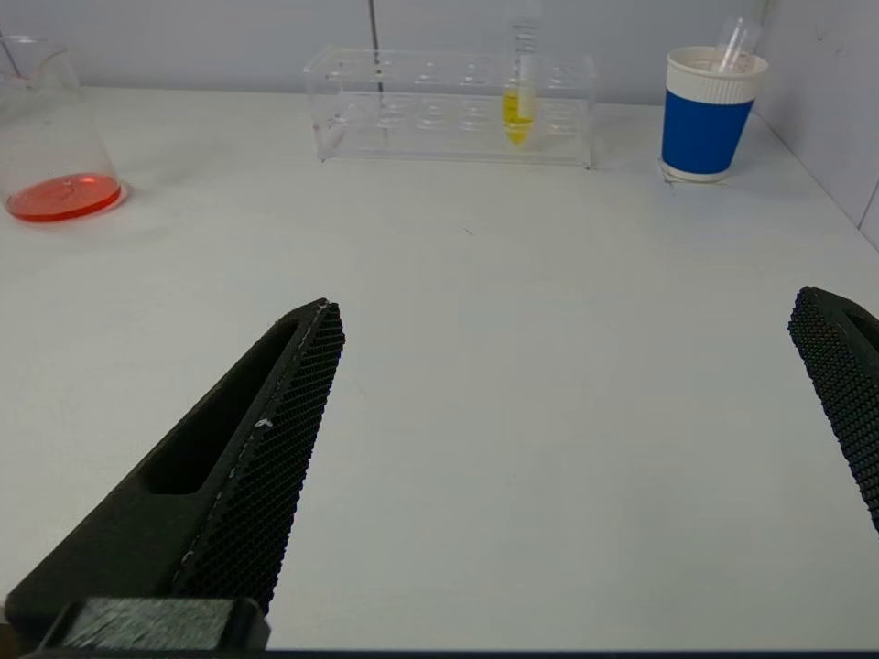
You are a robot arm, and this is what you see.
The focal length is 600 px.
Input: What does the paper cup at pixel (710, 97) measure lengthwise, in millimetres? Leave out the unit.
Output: 89
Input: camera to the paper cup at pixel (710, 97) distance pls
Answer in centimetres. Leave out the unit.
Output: 45.0
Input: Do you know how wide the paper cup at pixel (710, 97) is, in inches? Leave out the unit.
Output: 2.5
